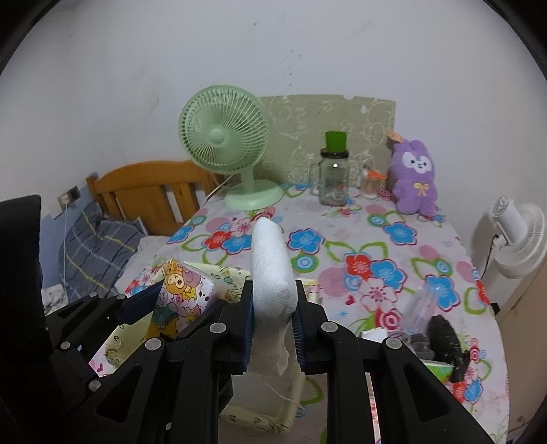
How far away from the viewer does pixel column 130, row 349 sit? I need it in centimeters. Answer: 17.6
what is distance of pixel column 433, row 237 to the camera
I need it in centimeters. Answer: 38.3
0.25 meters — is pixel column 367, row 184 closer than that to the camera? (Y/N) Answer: N
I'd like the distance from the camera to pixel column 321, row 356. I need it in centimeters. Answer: 6.7
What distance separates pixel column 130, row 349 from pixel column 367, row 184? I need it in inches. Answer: 24.4
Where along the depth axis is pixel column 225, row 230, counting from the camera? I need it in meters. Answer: 0.486
